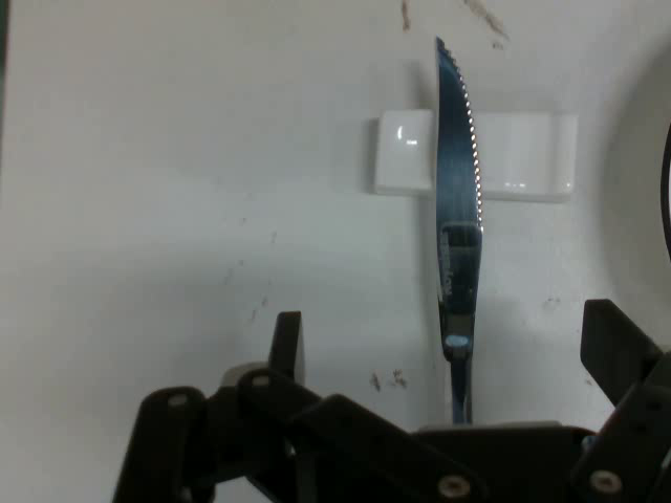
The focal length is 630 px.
Identify the one closer to the camera: the knife at pixel <458, 261> or the surface at <255, 387>. The surface at <255, 387>
Give the depth of the surface at <132, 355> relative to the camera. A rough figure will do. About 27 cm
Camera-to-surface at <112, 210> range? A rough figure will do. About 28 cm
Could you estimate how far the surface at <327, 101> is from the camera? A rough figure will do. About 27 cm
Estimate the real-world distance between the surface at <255, 387> and the knife at pixel <458, 261>. A rough figure will do. About 12 cm
Depth of the surface at <566, 52> from the viewer? A rough figure will do. About 25 cm
How far is the surface at <328, 239> from where the picture was taken? A rough figure will do. About 26 cm
Could you estimate how far the surface at <641, 301> is from the camera? A rough figure will do. About 24 cm
